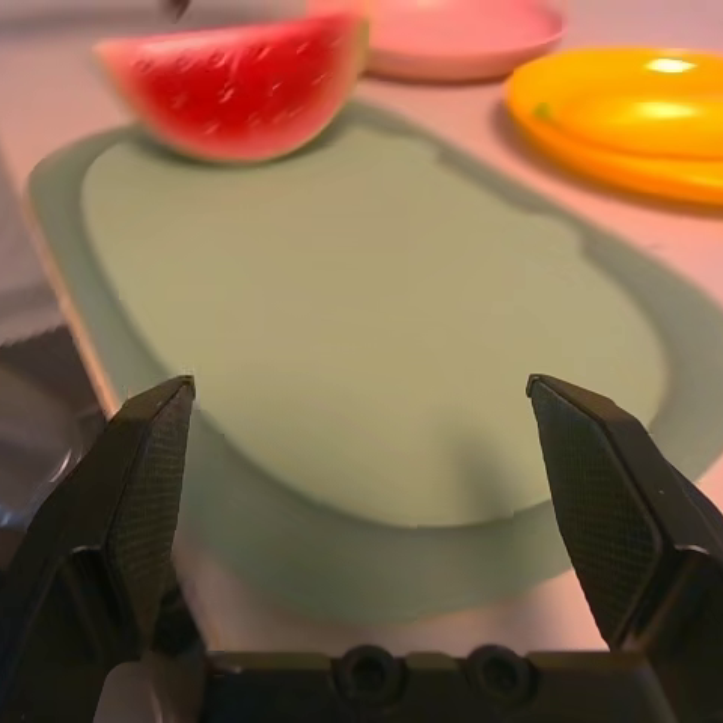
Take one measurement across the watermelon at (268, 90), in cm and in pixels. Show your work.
True span ~ 11.4 cm
Endpoints: (132, 107), (356, 80)
Apparent span = sqrt((356 - 132)**2 + (107 - 80)**2) = 226 px
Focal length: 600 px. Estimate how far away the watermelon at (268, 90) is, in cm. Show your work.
Distance = focal length * true span / apparent span = 600 * 11.4 / 226 = 30.3 cm
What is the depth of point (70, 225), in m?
0.282
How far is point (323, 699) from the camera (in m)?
0.062
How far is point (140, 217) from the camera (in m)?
0.278
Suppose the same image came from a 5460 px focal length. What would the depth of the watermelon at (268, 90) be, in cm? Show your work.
Distance = focal length * true span / apparent span = 5460 * 11.4 / 226 = 275.4 cm
